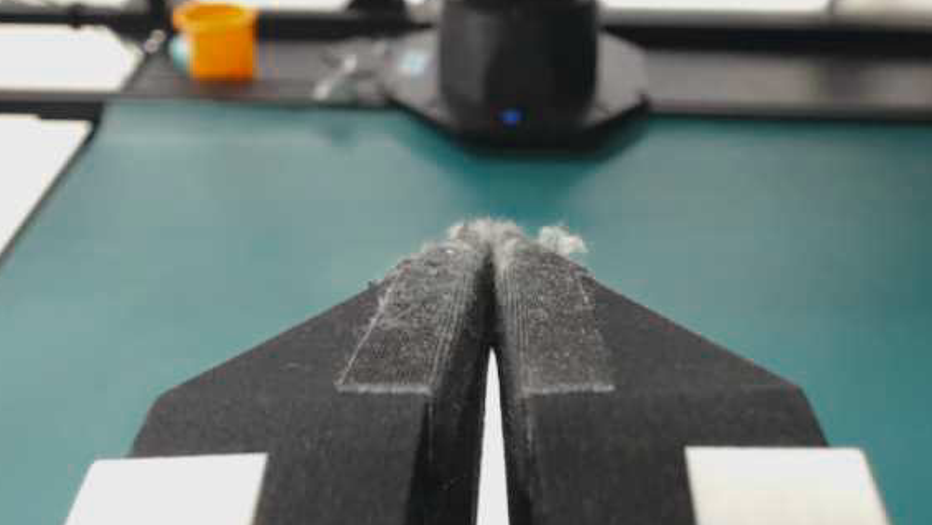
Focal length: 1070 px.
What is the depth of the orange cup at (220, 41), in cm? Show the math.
True size ≈ 5.1 cm
Opposite edges: (188, 41), (254, 41)
Apparent size = 254 − 188 = 66 px
Distance from the camera = focal length × true size / apparent size = 1070 × 5.1 / 66 = 82.7 cm
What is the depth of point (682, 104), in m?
0.853
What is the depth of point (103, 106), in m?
0.835
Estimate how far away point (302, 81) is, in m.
0.878
